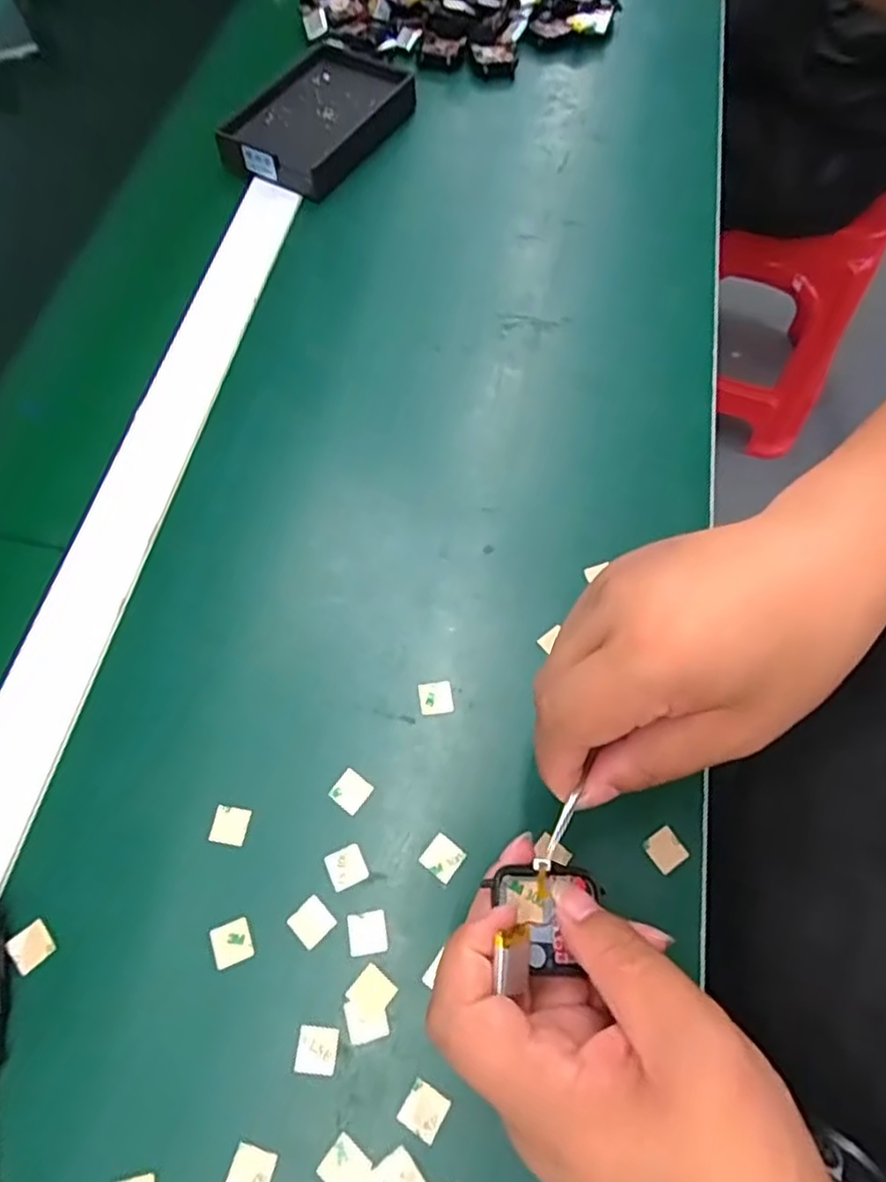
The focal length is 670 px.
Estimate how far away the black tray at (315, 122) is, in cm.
50.2
